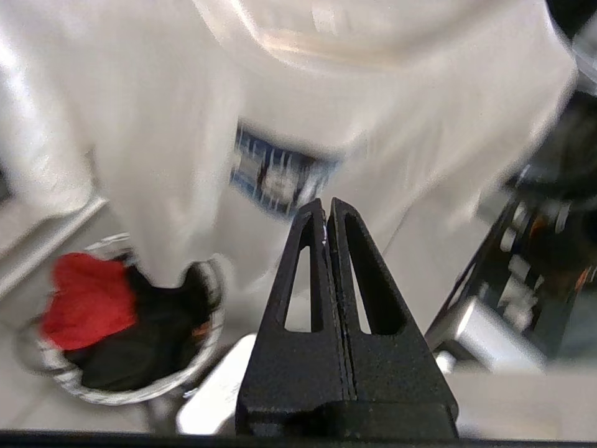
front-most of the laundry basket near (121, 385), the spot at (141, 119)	spot at (141, 119)
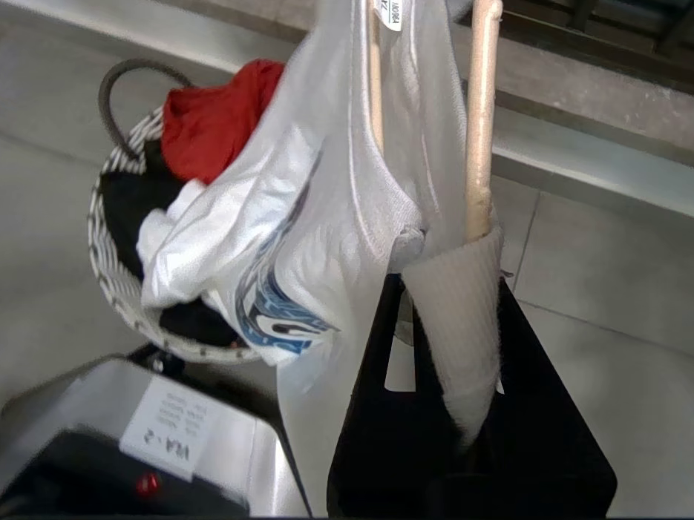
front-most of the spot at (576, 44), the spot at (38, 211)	spot at (576, 44)
